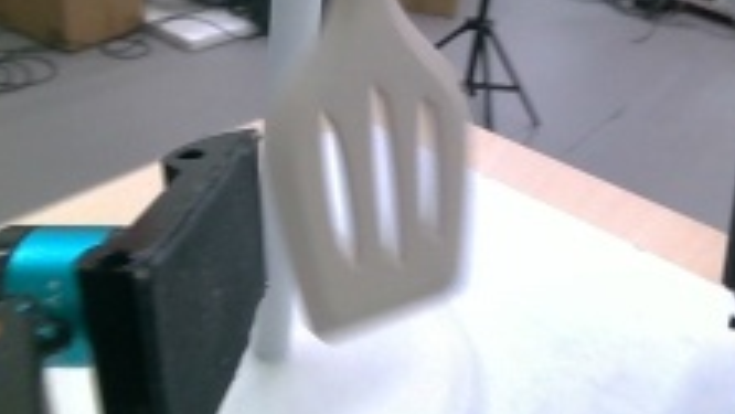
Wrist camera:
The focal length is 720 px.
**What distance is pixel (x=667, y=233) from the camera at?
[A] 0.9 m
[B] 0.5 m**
[B]

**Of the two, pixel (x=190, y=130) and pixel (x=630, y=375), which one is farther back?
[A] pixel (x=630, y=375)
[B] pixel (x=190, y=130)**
[B]

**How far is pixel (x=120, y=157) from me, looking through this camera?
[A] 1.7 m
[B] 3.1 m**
[A]

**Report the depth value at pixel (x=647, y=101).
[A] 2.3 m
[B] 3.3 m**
[A]

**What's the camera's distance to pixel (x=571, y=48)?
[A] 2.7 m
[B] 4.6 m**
[A]

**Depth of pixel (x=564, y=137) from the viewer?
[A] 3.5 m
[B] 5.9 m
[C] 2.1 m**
[C]

